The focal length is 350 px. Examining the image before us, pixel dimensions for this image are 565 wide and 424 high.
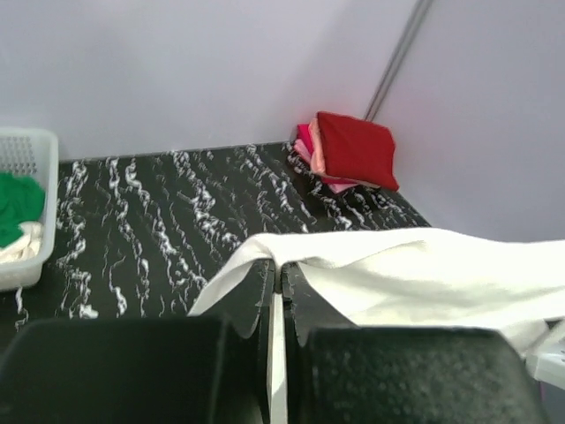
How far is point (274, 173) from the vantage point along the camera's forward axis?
95.6 centimetres

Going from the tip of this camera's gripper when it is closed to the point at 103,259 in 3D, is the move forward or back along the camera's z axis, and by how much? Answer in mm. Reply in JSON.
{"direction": "forward", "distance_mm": 488}

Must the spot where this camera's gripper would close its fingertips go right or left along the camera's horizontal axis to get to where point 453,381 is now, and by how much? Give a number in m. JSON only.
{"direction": "right", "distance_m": 0.017}

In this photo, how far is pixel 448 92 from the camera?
0.928m

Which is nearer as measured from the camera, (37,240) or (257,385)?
(257,385)

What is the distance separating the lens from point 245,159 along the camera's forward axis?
38.09 inches

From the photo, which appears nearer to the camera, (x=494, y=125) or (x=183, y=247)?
(x=183, y=247)

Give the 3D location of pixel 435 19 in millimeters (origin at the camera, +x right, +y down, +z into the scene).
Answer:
(411, -529, 922)

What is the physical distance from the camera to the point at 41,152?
26.55 inches

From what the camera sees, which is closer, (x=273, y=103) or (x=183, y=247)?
(x=183, y=247)

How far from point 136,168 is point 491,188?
2.930 feet

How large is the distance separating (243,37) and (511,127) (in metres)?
0.668

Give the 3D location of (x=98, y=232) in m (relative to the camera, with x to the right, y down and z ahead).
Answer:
(-0.366, 0.034, 0.675)

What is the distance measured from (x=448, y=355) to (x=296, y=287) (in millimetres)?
69

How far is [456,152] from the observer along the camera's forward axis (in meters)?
0.937

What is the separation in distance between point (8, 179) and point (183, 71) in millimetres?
411

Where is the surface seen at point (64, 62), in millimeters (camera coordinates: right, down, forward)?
(-414, -289, 643)

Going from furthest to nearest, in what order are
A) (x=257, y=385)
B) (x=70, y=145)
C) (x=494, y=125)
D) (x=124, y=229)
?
(x=494, y=125)
(x=70, y=145)
(x=124, y=229)
(x=257, y=385)

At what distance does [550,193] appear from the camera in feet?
2.534

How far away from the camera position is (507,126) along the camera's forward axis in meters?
0.823

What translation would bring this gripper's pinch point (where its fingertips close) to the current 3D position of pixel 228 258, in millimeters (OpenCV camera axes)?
(-113, 70, 563)

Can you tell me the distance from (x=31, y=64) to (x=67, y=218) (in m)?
0.290

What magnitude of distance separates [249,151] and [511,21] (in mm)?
708

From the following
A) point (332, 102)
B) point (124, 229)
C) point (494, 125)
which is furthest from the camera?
point (332, 102)

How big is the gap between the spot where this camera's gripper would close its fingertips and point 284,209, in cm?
71.3

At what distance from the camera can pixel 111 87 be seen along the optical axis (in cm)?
71.9

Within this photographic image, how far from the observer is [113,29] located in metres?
0.643
